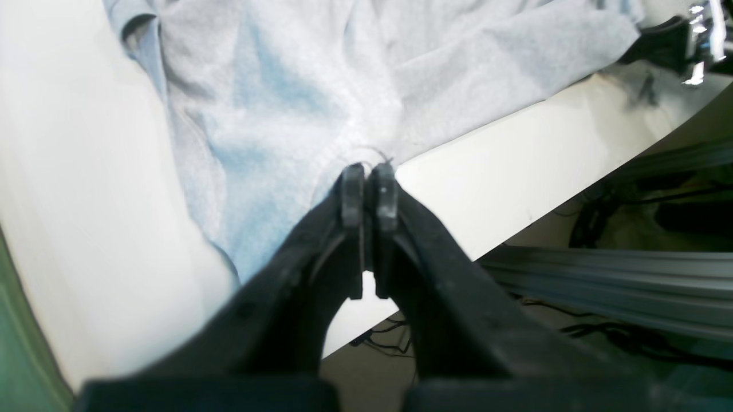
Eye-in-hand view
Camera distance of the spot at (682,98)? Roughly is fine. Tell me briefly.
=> Maybe 0.44 meters.
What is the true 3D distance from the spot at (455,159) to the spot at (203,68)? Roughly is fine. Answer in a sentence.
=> My estimate is 0.26 meters.
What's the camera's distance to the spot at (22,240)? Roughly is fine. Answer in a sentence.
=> It's about 0.23 meters away.
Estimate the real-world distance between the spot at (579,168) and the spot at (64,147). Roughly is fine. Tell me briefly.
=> Best guess: 0.52 meters.
